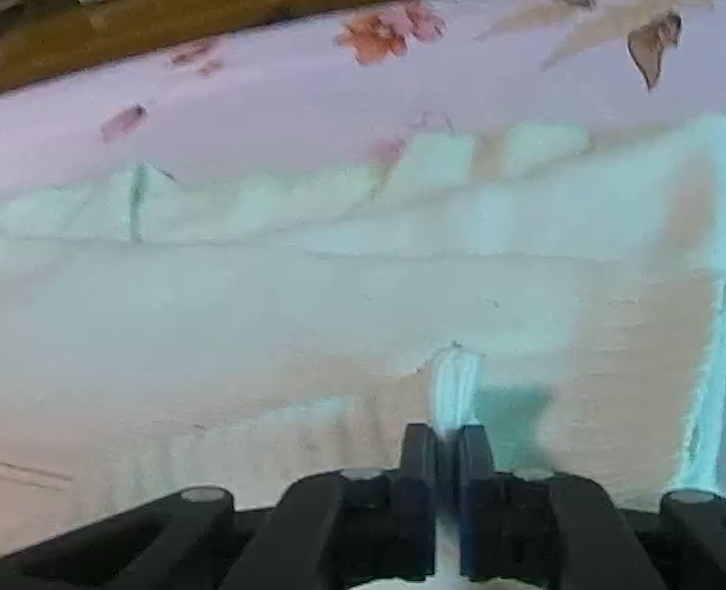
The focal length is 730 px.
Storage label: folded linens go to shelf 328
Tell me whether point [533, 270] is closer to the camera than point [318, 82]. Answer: Yes
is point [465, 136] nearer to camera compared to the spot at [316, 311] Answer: No
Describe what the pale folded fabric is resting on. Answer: The pale fabric is lying on a light pinkish surface with a floral pattern.
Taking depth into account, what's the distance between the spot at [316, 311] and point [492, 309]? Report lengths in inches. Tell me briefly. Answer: I'd say 2.5 inches.
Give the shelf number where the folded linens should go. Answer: Shelf 328
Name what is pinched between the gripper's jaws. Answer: A fold of pale fabric
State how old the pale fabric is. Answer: I can't tell the fabric's age from the photo.
